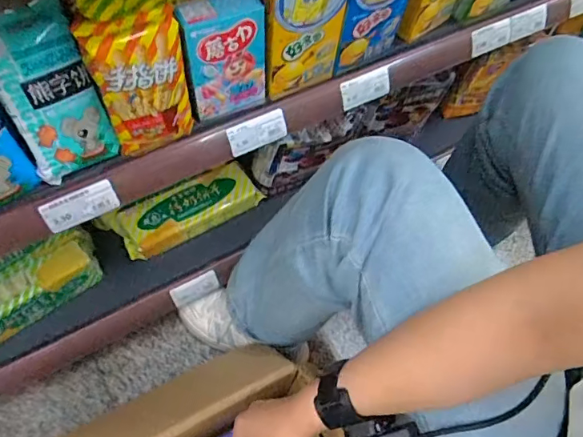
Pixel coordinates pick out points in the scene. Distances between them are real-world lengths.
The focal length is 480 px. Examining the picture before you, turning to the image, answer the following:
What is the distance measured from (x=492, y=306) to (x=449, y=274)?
0.092 meters

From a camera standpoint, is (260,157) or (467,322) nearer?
(467,322)

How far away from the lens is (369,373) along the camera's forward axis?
0.389 m

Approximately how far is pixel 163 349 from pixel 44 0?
0.601m

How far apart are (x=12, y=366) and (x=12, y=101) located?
0.531m

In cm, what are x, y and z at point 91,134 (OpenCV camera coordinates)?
(-21.1, -8.9, 50.3)

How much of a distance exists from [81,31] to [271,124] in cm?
24.8

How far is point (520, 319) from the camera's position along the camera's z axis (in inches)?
12.85

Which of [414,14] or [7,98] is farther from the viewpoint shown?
[414,14]

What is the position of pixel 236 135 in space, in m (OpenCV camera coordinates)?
(-0.068, -0.103, 0.591)

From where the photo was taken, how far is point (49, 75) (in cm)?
45.3

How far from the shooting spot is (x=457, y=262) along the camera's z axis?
42.9 centimetres

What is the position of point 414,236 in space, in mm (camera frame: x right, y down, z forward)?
(109, 16, 423)

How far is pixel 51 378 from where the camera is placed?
805 mm

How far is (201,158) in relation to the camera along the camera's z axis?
3.326 feet

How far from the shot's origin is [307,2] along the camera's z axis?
49.0 cm

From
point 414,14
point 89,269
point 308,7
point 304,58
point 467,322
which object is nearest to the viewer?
point 467,322

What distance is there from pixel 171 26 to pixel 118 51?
0.175ft

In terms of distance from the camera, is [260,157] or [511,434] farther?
[260,157]

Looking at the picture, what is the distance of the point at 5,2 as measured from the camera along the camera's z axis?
425mm

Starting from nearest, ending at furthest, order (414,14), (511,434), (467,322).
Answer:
(467,322) < (511,434) < (414,14)

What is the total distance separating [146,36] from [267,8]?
12.9 cm

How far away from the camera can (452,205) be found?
1.443ft
